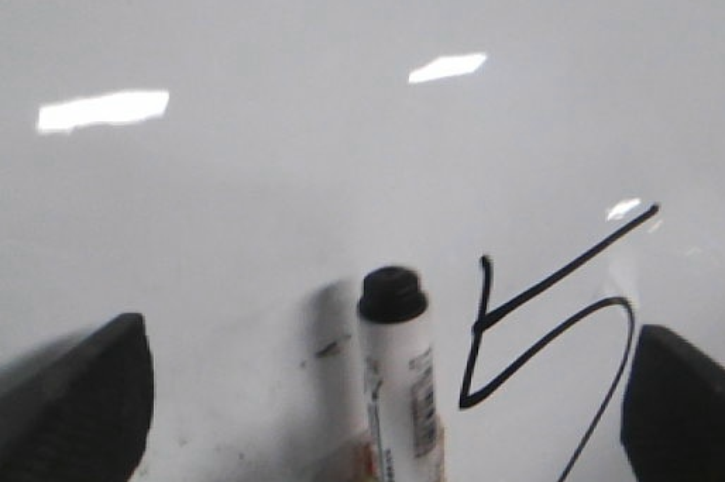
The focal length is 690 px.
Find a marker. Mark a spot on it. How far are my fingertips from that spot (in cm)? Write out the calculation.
Where the fingertips would meet: pixel (393, 369), depth ≈ 11.6 cm
Marker: pixel (402, 398), depth ≈ 16.5 cm
Ahead = object depth - fingertip depth = 16.5 - 11.6 = 4.9 cm
Right of the fingertips ≈ 0.2 cm
Down from the fingertips ≈ 2.0 cm
Distance = √(ahead² + right² + down²) = √(4.9² + 0.2² + 2.0²) = 5.3 cm
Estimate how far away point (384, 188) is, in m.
0.174
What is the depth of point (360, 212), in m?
0.171
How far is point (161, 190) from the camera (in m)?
0.139
